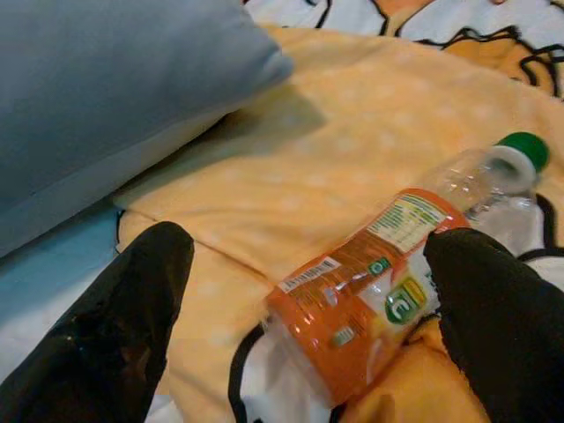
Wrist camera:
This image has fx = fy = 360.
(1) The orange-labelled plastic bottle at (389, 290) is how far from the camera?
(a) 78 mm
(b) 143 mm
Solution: (b)
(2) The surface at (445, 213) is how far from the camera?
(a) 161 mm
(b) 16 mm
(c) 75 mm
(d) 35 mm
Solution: (a)
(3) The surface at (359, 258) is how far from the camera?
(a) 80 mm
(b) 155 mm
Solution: (b)
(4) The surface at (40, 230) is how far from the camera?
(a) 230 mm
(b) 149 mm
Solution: (a)
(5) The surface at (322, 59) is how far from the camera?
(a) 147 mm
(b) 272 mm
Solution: (b)
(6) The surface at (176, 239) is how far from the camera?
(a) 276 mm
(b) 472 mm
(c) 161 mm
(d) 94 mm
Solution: (d)
